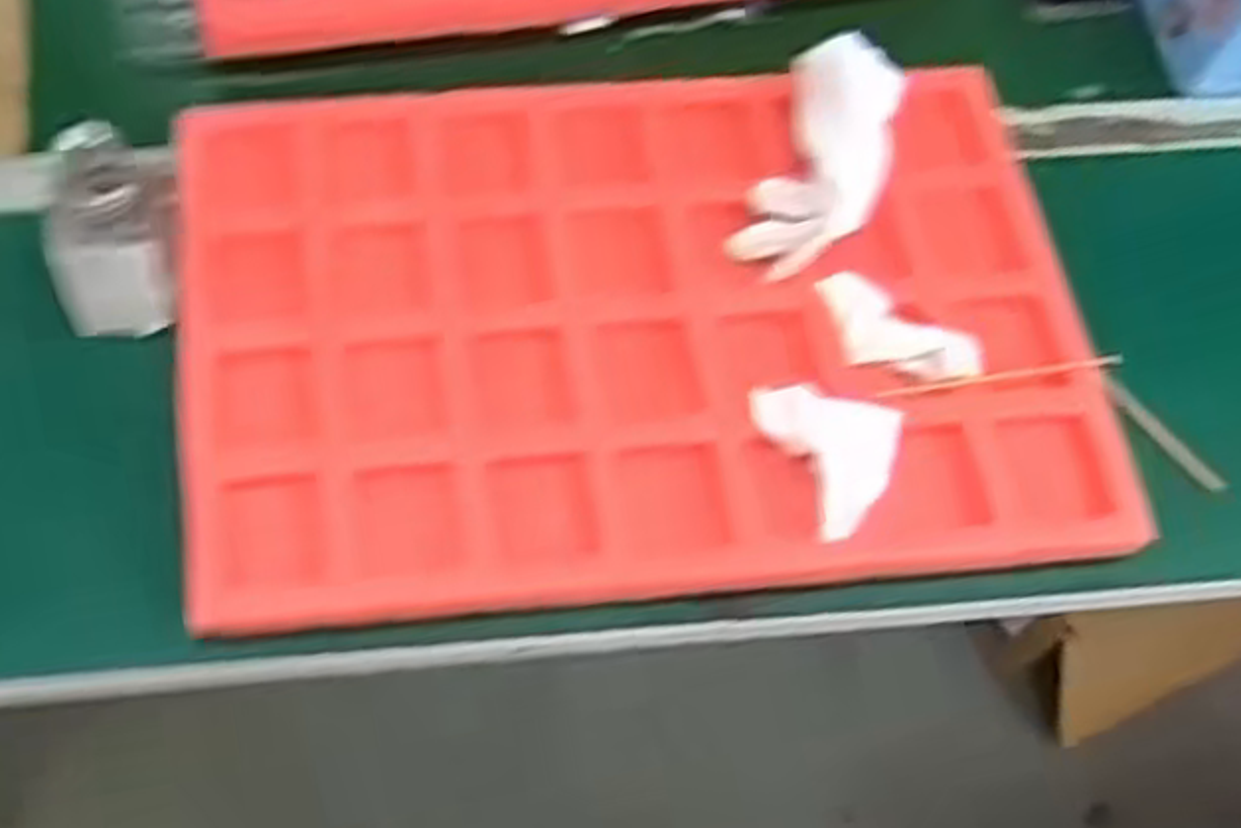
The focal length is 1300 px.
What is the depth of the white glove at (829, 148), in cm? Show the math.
Endpoints: (861, 33), (773, 279)
Physical span ≈ 15.1 cm
Span in the image = √((861 - 773)² + (279 - 33)²) = 261 px
Distance from the camera = focal length × physical span / span in the image = 1300 × 15.1 / 261 = 75.2 cm
